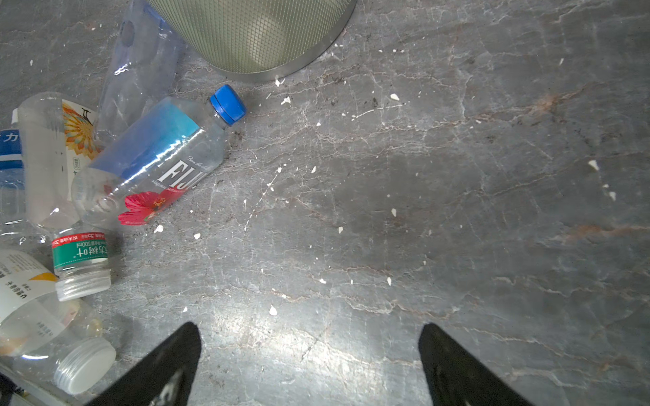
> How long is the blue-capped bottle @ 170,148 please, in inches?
7.0 inches
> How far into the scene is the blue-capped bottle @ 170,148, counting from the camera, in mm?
201 millimeters
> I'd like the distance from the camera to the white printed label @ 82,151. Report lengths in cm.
24.9 centimeters
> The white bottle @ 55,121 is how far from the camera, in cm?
24.1 centimeters
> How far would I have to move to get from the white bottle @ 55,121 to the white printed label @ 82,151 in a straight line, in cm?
3.5 centimeters
